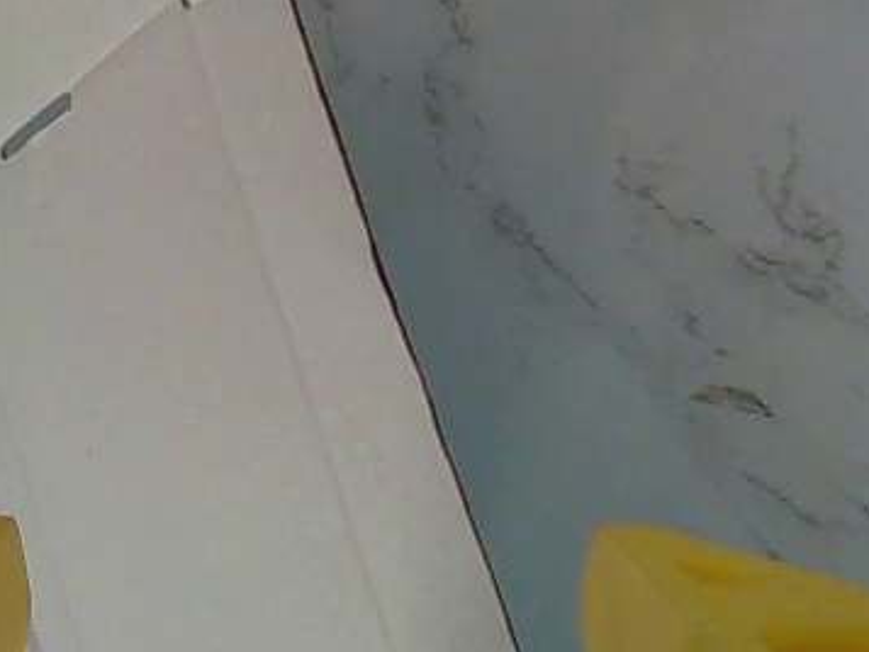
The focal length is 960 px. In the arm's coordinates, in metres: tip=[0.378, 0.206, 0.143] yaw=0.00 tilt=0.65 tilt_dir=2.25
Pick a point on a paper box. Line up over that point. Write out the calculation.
Paper box: pixel (154, 409)
Where the gripper would land: (449, 472)
Gap right in the image ≈ -0.070 m
Gap up in the image ≈ -0.001 m
Image right, in the arm's axes = (cos(yaw), sin(yaw)) = (cos(0.00), sin(0.00)) = (1.000, 0.000)
Image up, in the arm's axes = (-sin(yaw), cos(yaw)) = (0.000, 1.000)
Move = gap right × image right + gap up × image up = -0.070 × (1.000, 0.000) + (-0.001) × (0.000, 1.000) = (-0.070, -0.001) m
New position = tip + move = (0.378, 0.206) + (-0.070, -0.001) = (0.308, 0.205) m
Length of the move = √((-0.070)² + (-0.001)²) = 0.070 m
Lined up before moving (within 0.02 m)? 0.070 ≥ 0.02, so no
